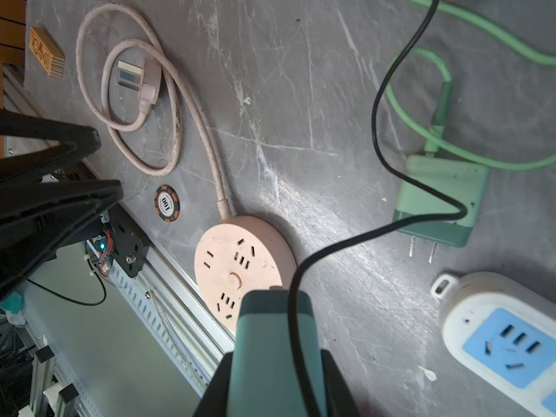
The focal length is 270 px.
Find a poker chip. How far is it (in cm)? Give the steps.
Position in the image: (167, 203)
Opposite edges: (163, 185), (171, 221)
Span in pixels = sqrt((171 - 163)^2 + (221 - 185)^2) = 37 px
Real span ≈ 4.0 cm
Distance = focal length * real span / span in pixels = 270 * 4.0 / 37 = 29.2 cm
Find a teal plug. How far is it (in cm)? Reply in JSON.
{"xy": [260, 323], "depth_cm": 8.5}
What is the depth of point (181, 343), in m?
0.350
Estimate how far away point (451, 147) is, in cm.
14.3
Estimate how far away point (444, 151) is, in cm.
15.3
